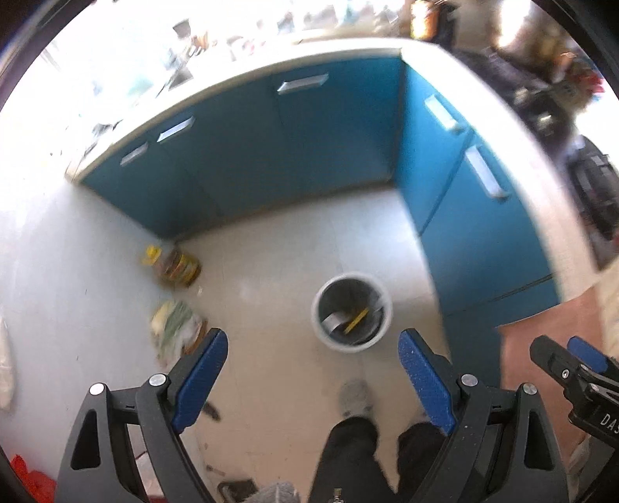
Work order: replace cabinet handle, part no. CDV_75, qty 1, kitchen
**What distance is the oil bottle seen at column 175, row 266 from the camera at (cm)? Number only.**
96.5

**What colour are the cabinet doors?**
Blue

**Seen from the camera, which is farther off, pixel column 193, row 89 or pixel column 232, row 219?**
pixel column 232, row 219

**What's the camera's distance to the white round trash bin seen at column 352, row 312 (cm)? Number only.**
84.2

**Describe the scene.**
This is a kitchen seen from above, with cabinets running around the floor under a pale countertop. A round bin stands on the tiled floor near a person's feet, and a bottle and a bag sit by the wall on the left. A gripper's two fingers reach in from the bottom, and a stove is at the right.

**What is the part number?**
The part number is CDV_75.

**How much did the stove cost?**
The photo can't show what the stove cost, so I can't tell.

